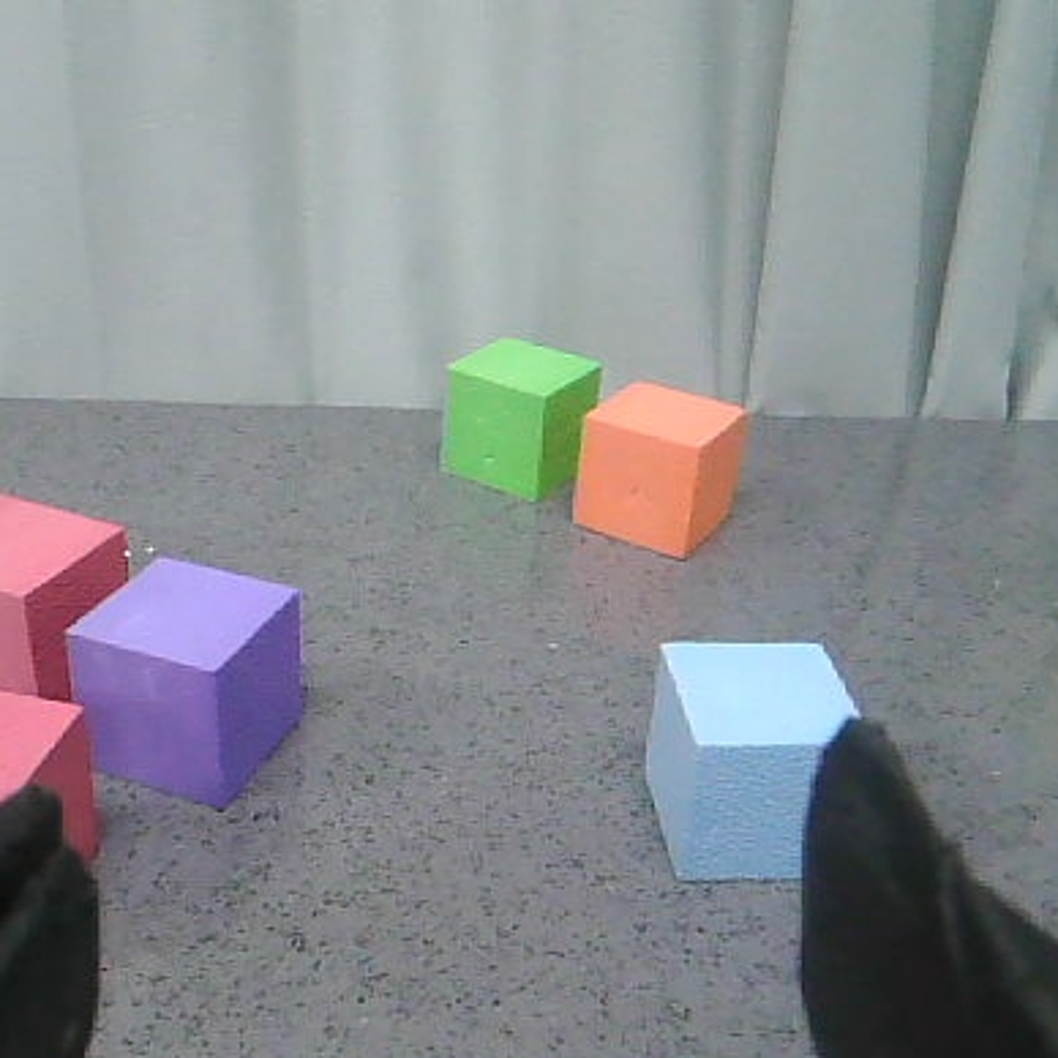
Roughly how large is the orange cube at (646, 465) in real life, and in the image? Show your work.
Actual size ≈ 8.1 cm
Endpoints: (581, 449), (734, 488)
Size in the image = √((734 - 581)² + (488 - 449)²) = 158 px
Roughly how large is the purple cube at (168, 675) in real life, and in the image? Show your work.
Actual size ≈ 9.1 cm
Endpoints: (69, 652), (300, 707)
Size in the image = √((300 - 69)² + (707 - 652)²) = 237 px
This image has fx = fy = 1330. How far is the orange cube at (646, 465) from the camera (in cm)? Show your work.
Distance from the camera = focal length · actual size / size in the image = 1330 · 8.1 / 158 = 68.2 cm
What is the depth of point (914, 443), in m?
0.781
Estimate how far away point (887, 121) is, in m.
0.717
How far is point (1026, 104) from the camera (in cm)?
71.7
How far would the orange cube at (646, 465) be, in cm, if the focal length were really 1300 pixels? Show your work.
Distance from the camera = focal length · actual size / size in the image = 1300 · 8.1 / 158 = 66.6 cm
